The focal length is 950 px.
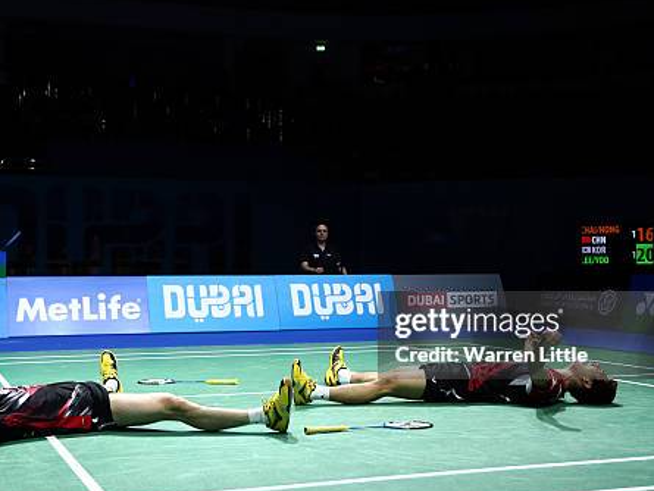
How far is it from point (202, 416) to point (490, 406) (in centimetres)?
332

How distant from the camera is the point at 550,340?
29.4 ft

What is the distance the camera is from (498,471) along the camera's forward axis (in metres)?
6.84

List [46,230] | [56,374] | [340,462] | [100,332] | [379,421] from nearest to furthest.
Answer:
[340,462]
[379,421]
[56,374]
[100,332]
[46,230]

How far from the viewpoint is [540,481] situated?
6532 millimetres

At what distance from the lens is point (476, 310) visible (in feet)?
60.9

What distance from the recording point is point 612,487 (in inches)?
251

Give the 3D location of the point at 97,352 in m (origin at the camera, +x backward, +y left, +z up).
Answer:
(-14.94, 3.61, -1.68)

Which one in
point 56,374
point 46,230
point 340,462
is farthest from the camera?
point 46,230

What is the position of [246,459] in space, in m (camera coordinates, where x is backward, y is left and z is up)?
(-7.12, 0.60, -1.59)

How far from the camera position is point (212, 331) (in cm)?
1683

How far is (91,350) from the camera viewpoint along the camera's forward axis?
49.7 feet

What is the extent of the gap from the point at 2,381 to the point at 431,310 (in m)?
8.94

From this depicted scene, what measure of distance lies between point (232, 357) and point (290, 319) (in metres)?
3.56

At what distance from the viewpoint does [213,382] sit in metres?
10.9

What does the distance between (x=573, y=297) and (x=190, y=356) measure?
7942 millimetres

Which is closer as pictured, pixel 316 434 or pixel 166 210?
pixel 316 434

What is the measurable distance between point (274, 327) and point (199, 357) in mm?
3433

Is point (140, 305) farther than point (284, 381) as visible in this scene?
Yes

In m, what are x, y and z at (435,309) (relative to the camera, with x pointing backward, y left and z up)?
(-18.15, -2.06, -1.21)

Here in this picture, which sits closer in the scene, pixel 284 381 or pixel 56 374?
pixel 284 381

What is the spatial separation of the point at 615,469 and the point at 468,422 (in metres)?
2.06

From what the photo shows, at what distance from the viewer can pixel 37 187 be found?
1039 inches
